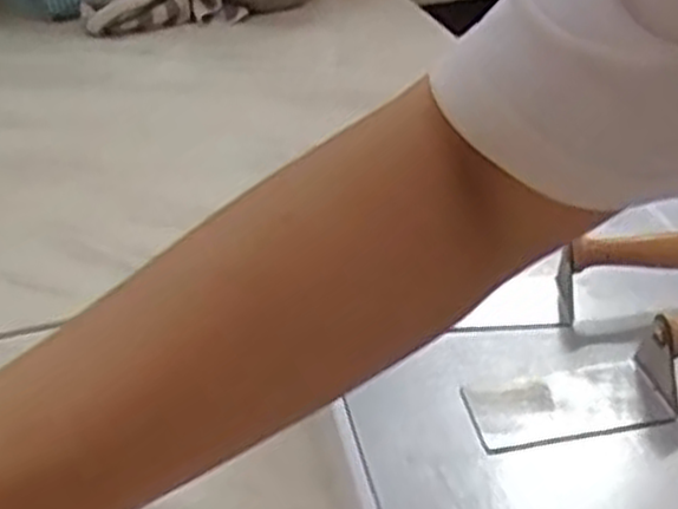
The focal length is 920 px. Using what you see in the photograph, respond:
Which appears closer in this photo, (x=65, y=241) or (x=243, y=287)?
(x=243, y=287)

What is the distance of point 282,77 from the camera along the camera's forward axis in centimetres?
144.7

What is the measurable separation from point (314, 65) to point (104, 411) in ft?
4.32

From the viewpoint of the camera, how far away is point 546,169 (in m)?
0.29

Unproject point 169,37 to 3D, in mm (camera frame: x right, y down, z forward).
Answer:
(-282, -362, 1516)

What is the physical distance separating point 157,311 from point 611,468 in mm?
290

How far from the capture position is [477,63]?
0.972 ft

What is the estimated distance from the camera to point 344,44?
1.55m

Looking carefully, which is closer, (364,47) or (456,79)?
(456,79)

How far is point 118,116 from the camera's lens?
1.26m

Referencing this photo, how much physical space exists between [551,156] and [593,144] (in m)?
0.01

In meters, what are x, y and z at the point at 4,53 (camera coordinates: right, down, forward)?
(-0.539, -0.323, 1.464)

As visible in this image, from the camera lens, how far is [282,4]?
1.66m

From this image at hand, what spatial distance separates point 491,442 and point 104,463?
0.913 ft

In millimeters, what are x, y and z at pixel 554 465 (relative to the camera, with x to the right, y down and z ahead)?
(105, 103, 453)

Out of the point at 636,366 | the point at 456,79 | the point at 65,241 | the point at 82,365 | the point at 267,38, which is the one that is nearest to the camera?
the point at 82,365

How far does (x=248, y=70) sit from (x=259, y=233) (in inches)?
47.82

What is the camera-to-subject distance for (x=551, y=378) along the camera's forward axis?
1.647ft

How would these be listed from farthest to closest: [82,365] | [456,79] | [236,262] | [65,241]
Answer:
1. [65,241]
2. [456,79]
3. [236,262]
4. [82,365]

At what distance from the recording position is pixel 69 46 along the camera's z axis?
151.0 centimetres

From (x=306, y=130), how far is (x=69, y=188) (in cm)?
44.3

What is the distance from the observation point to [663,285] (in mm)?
561

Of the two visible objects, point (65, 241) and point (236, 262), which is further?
point (65, 241)
